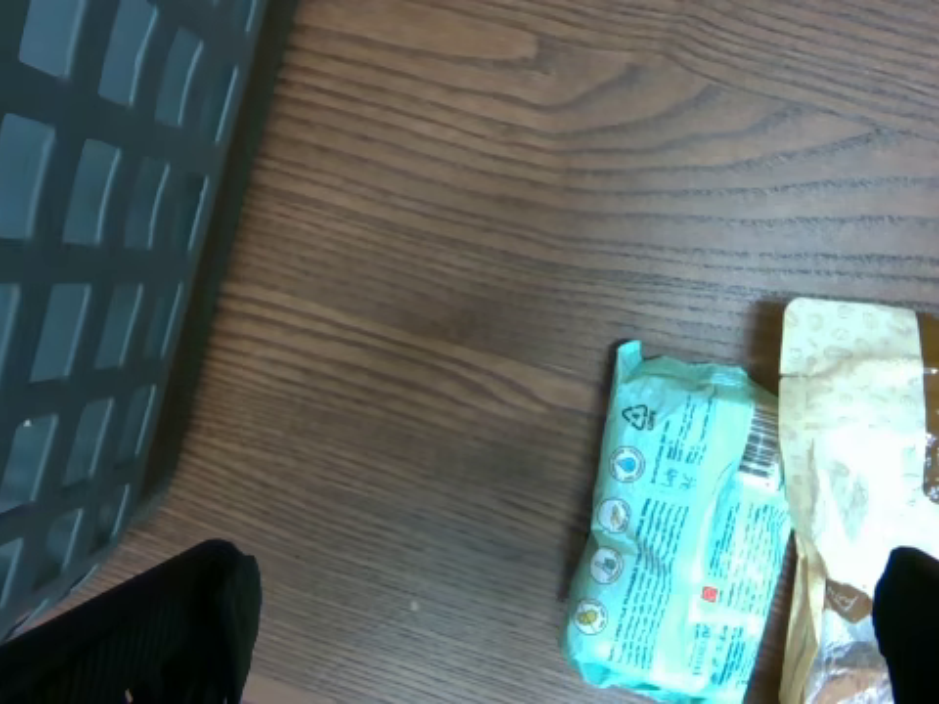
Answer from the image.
<question>In a straight line, how far is the teal packet from the fingertips in cm?</question>
<answer>about 14.5 cm</answer>
